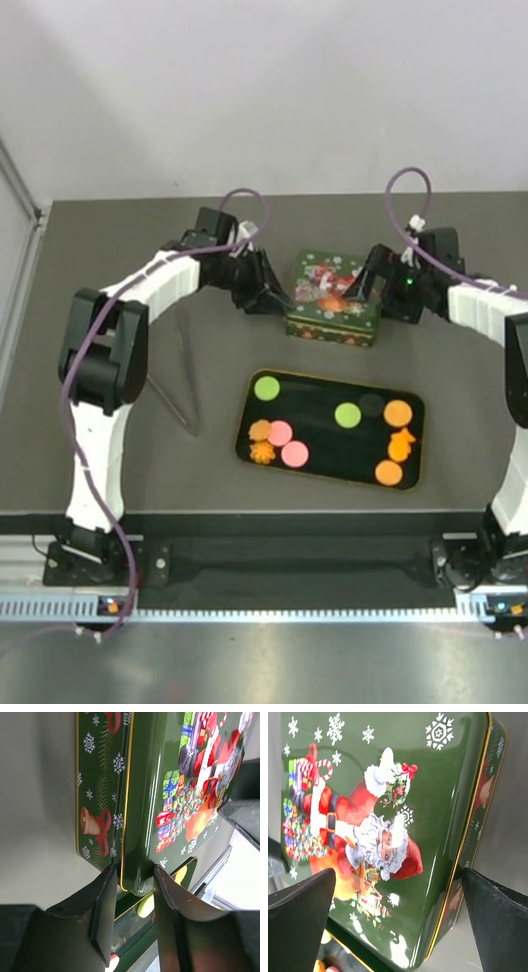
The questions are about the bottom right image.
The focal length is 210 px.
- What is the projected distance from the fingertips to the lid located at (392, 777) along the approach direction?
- 24 millimeters in the pointing direction.
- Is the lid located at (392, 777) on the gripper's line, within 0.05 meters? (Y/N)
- N.
